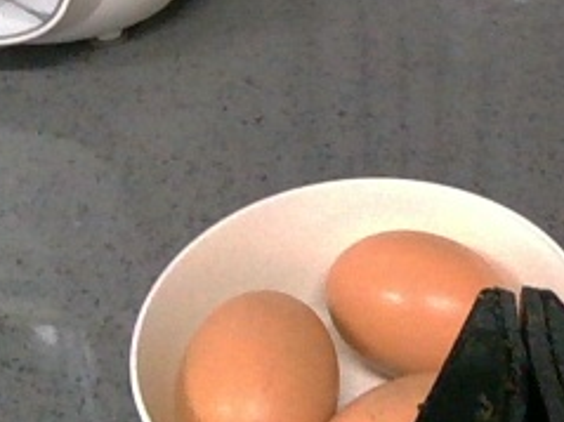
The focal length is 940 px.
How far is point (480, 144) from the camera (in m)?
0.390
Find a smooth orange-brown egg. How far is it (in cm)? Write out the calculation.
Location: (402, 288)
Endpoints: (359, 350), (445, 238)
Apparent size = sqrt((445 - 359)^2 + (350 - 238)^2) = 141 px
True size ≈ 4.0 cm
Distance from the camera = focal length * true size / apparent size = 940 * 4.0 / 141 = 26.7 cm
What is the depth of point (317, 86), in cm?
43.1
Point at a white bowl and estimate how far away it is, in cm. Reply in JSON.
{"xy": [277, 246], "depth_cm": 27.8}
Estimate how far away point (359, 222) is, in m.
0.286
